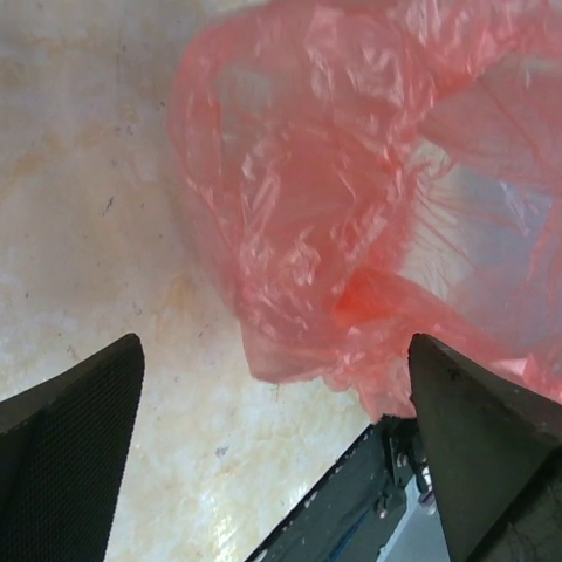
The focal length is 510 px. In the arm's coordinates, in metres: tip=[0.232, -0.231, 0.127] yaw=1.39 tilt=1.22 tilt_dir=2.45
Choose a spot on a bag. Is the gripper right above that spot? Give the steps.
Bag: pixel (345, 117)
Spot straight below the gripper: (60, 339)
Error right in the image ≈ 0.046 m
Error up in the image ≈ 0.087 m
Image right, in the arm's axes = (cos(yaw), sin(yaw)) = (cos(1.39), sin(1.39)) = (0.180, 0.984)
Image up, in the arm's axes = (-sin(yaw), cos(yaw)) = (-0.984, 0.180)
Move = error right × image right + error up × image up = 0.046 × (0.180, 0.984) + 0.087 × (-0.984, 0.180) = (-0.077, 0.061) m
Goal = tip + move = (0.232, -0.231) + (-0.077, 0.061) = (0.155, -0.170) m
Length of the move = √((-0.077)² + 0.061²) = 0.098 m
Lined up (within 0.02 m)? 0.098 ≥ 0.02, so no
